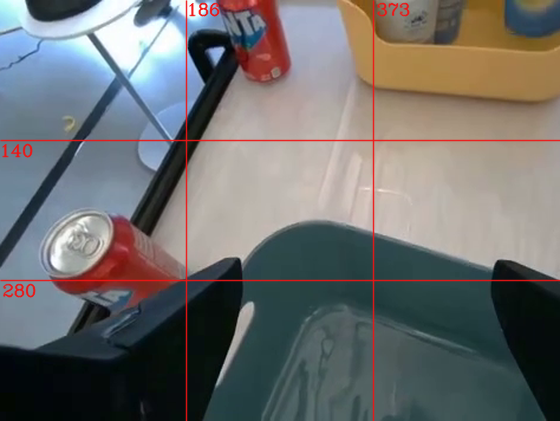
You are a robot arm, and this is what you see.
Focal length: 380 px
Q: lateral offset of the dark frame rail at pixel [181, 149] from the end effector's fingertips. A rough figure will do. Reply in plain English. Best guess: 0.18 m to the left.
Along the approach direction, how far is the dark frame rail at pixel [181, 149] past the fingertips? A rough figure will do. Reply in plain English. Something like 0.36 m.
